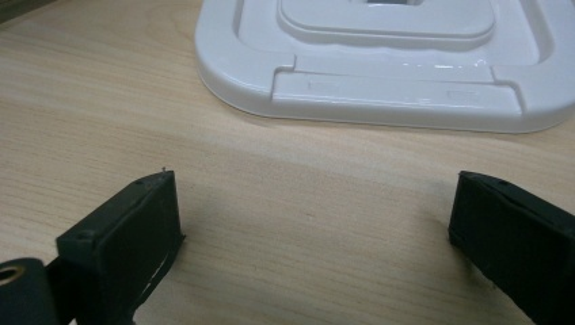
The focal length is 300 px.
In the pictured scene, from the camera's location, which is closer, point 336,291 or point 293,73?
point 336,291

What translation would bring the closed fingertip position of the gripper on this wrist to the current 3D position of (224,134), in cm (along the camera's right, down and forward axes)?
(-3.4, -1.7, 0.4)

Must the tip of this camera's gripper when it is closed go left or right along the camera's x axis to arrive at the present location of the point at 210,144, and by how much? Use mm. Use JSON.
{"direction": "left", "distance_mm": 38}

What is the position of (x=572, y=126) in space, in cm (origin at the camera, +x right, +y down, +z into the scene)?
(11.4, -1.4, 11.7)

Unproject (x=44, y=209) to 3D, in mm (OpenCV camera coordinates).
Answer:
(-85, 17, 103)

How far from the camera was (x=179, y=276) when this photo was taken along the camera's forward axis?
0.301ft

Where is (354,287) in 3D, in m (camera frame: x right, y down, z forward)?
(0.021, 0.038, 0.090)

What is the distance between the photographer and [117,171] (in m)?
0.109

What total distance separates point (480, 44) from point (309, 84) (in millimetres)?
81

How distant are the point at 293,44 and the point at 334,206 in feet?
0.248

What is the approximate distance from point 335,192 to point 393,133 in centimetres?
3.5

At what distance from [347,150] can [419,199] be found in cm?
3.1

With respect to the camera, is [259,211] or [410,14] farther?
[410,14]

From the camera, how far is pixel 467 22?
0.422 ft

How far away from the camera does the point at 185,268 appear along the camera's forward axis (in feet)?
0.305

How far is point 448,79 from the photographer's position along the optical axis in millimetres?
118

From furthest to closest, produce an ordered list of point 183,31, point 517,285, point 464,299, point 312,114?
point 183,31, point 312,114, point 464,299, point 517,285

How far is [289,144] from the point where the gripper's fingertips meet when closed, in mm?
16

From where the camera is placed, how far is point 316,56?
0.422 feet

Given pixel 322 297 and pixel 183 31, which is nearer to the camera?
pixel 322 297

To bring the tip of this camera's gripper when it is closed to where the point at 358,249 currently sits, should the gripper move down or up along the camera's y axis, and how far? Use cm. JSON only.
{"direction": "down", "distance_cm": 2.2}

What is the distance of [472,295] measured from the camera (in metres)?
0.088

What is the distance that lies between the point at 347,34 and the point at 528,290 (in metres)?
0.108

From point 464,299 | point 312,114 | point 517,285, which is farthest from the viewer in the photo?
point 312,114

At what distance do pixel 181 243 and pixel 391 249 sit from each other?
0.220ft

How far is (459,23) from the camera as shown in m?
0.128

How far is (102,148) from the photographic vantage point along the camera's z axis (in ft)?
0.374
